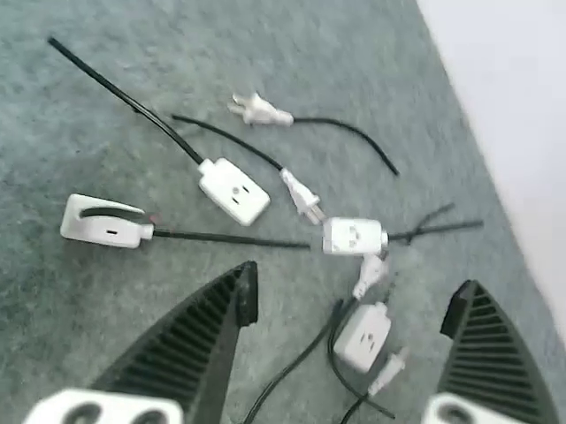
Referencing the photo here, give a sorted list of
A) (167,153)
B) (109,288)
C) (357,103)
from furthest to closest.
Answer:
1. (357,103)
2. (167,153)
3. (109,288)

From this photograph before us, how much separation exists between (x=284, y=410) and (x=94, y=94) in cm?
28.6

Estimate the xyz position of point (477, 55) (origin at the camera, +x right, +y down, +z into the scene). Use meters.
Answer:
(0.180, -0.153, 0.388)

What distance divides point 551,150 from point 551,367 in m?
0.24

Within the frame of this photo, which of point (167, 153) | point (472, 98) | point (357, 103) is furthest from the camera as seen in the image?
point (472, 98)

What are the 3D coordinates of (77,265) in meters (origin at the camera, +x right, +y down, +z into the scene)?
(-0.150, 0.037, 0.281)

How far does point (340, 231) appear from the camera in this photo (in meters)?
0.34

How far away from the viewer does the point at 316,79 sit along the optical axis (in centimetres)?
36.5

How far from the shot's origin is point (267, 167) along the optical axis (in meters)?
0.34

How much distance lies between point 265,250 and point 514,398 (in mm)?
262

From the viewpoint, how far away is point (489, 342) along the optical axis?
95 mm

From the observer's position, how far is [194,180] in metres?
0.32

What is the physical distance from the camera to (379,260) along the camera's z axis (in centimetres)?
35.6

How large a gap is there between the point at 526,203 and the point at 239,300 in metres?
0.40

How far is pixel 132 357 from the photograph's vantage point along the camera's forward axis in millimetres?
87

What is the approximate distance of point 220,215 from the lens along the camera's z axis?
321 mm

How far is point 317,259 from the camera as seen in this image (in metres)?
0.35

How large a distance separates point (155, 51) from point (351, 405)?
13.20 inches

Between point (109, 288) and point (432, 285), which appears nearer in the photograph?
point (109, 288)

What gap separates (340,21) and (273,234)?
21.4 centimetres

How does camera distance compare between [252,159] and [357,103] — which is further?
[357,103]

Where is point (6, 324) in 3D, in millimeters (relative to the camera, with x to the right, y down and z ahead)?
(-188, 74, 263)

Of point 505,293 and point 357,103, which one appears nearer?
point 357,103
